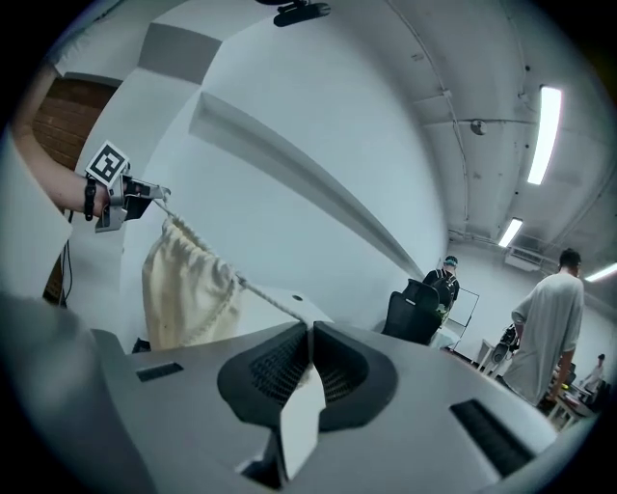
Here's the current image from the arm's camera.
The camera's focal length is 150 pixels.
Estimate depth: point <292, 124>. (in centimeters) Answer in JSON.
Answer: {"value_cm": 60.2}
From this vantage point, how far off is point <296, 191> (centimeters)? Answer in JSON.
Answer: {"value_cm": 89.3}
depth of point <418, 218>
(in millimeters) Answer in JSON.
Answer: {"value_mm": 1691}
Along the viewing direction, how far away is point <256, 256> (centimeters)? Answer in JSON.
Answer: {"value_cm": 86.5}
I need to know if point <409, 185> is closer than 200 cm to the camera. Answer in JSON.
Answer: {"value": true}
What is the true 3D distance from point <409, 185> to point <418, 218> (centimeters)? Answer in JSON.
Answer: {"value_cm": 58.5}
